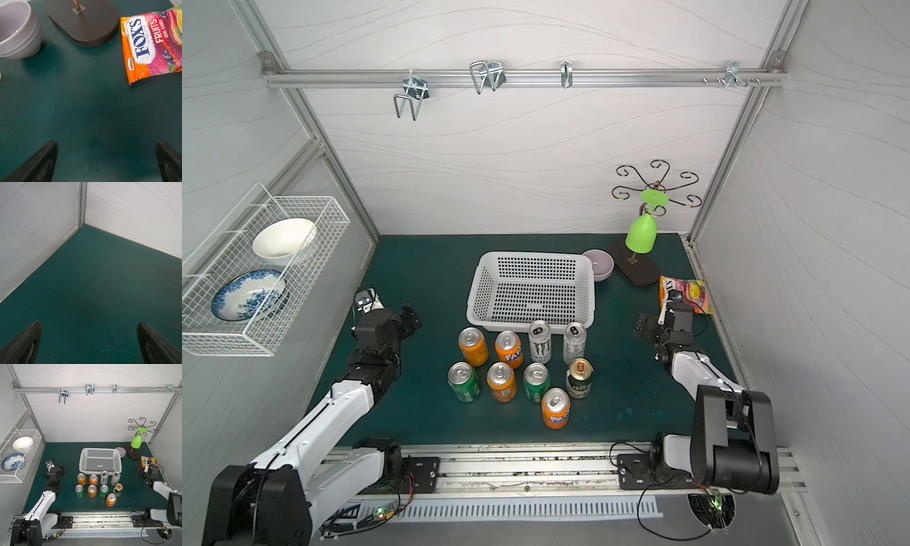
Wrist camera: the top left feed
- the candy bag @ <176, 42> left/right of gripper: Right
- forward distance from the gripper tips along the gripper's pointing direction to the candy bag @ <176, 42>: 115 mm
